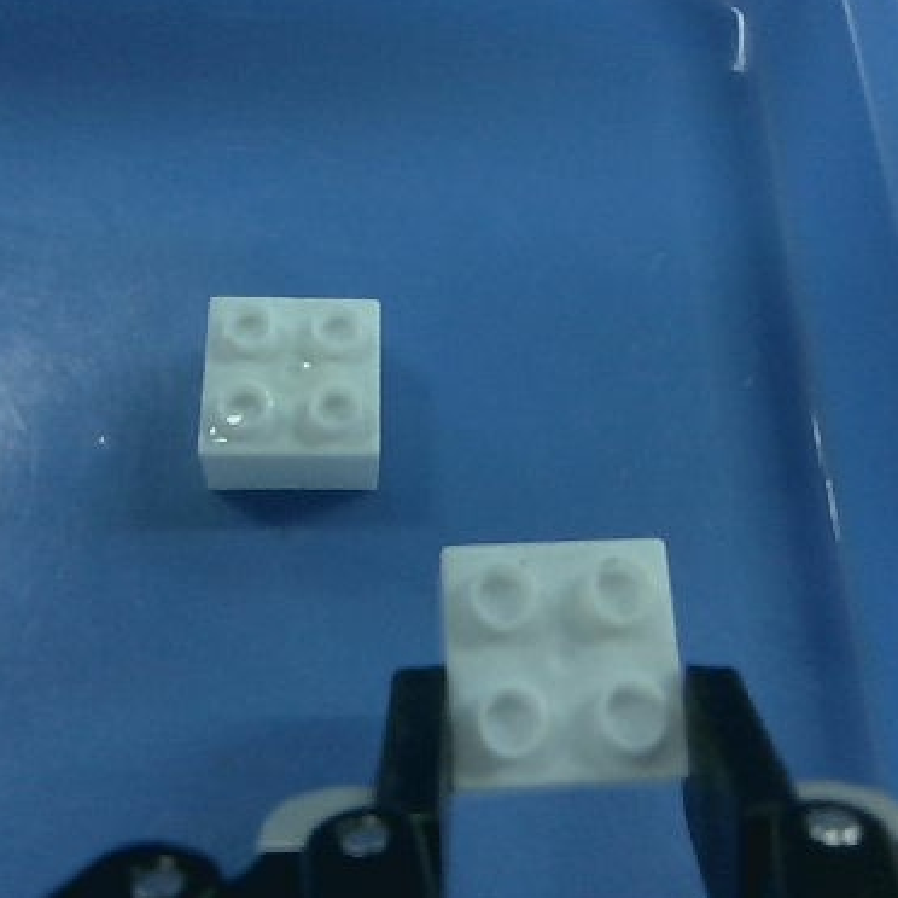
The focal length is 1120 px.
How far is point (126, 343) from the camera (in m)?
0.224
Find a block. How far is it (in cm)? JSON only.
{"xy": [293, 363], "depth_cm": 20.2}
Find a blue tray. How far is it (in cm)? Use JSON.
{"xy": [78, 56], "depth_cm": 25.5}
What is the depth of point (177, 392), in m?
0.221
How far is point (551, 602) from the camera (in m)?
0.148
